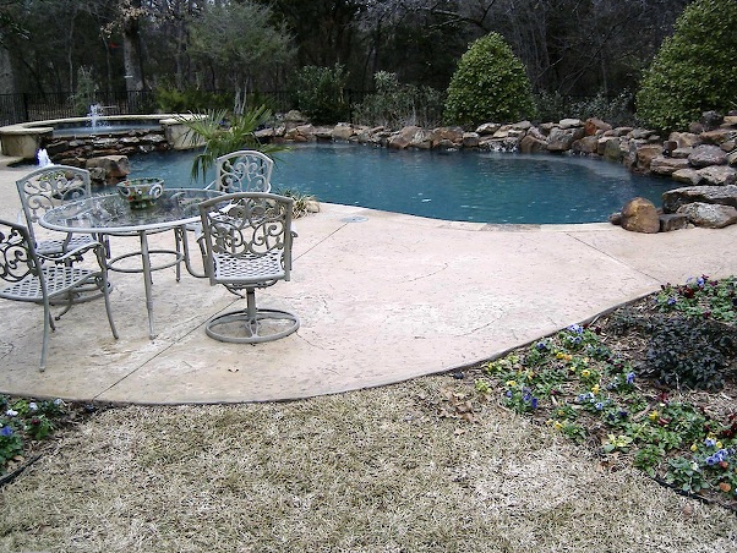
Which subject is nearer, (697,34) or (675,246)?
(675,246)

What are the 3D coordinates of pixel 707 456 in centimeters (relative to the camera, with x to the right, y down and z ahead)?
(125, 67, 259)

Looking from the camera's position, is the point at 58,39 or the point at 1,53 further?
the point at 58,39

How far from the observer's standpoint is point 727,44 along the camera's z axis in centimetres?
1026

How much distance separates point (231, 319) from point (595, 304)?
2103mm

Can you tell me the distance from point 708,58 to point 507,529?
10.1 metres

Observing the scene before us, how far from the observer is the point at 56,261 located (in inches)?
143

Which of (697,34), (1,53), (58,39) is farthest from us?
(58,39)

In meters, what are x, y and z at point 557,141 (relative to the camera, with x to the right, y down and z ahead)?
(3.37, -2.41, 12.60)

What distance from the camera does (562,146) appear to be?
12542 mm

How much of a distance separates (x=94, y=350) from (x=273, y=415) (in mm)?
1214

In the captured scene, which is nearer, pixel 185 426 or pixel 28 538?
pixel 28 538

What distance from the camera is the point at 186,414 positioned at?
298 centimetres

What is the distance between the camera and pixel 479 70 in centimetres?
1362

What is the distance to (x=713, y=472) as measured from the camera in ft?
8.33

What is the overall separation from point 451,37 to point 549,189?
10.0m

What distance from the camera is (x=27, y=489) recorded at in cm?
251

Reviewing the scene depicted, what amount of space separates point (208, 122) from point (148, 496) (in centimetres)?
518

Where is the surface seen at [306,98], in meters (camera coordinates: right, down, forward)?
(-1.44, -4.15, 16.46)

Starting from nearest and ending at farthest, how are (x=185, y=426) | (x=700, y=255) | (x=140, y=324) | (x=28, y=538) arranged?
(x=28, y=538)
(x=185, y=426)
(x=140, y=324)
(x=700, y=255)

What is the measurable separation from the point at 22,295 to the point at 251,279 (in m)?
1.09

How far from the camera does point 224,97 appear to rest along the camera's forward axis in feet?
51.7

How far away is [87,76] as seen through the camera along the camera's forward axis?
17125mm
